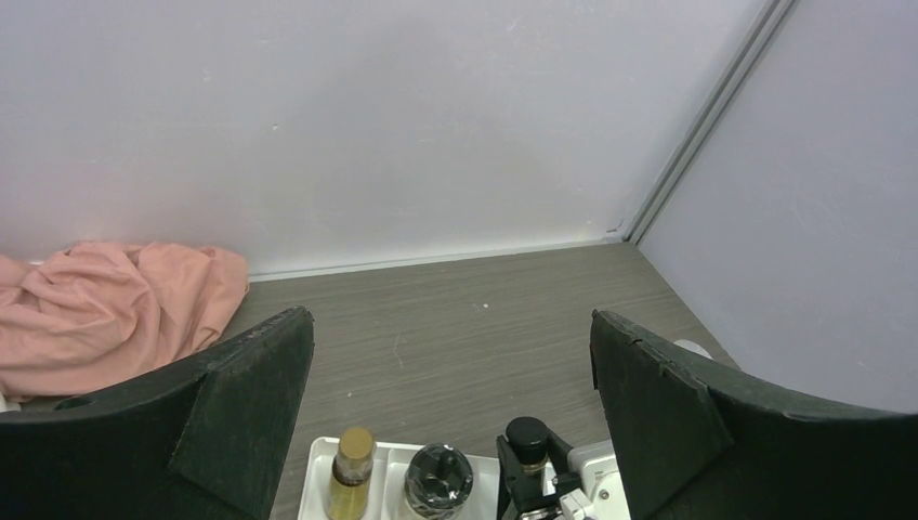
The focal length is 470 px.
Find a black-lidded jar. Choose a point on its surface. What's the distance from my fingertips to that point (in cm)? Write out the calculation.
Where the fingertips would meet: at (451, 319), depth: about 14.9 cm
Black-lidded jar: at (437, 476), depth: about 42.4 cm
Forward = object depth - fingertip depth = 42.4 - 14.9 = 27.5 cm
Right of the fingertips: about -1.7 cm
Down from the fingertips: about 17.6 cm
Distance = sqrt(forward^2 + right^2 + down^2) = sqrt(27.5^2 + (-1.7)^2 + 17.6^2) = 32.7 cm
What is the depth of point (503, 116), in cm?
67.4
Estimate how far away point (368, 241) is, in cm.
74.5
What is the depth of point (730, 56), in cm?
75.2
